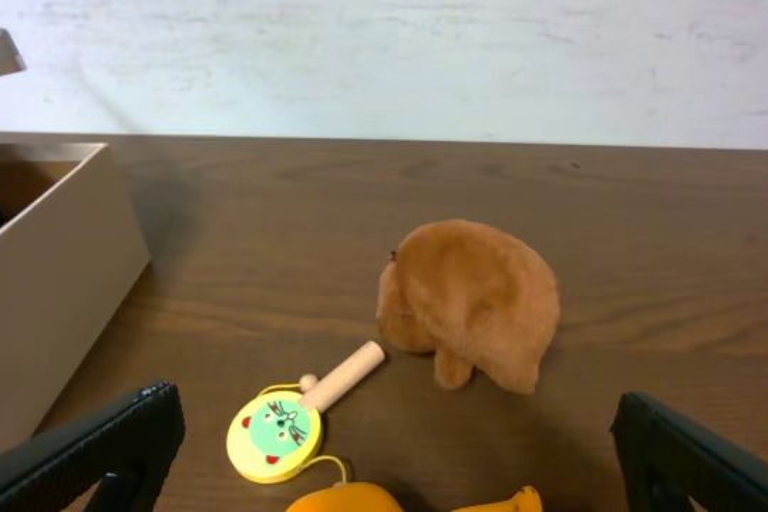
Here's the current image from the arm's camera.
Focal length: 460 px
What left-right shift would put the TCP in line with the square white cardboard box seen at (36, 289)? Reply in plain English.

About 20 centimetres left, I think.

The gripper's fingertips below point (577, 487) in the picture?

No.

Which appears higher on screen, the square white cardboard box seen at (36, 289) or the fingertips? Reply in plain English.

The square white cardboard box seen at (36, 289) is higher in the image.

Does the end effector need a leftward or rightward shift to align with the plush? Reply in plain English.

Right.

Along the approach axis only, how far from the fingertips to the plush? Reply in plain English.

The plush: 14 centimetres.

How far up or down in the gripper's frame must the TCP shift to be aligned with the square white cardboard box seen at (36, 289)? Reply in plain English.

It's 5 centimetres down.

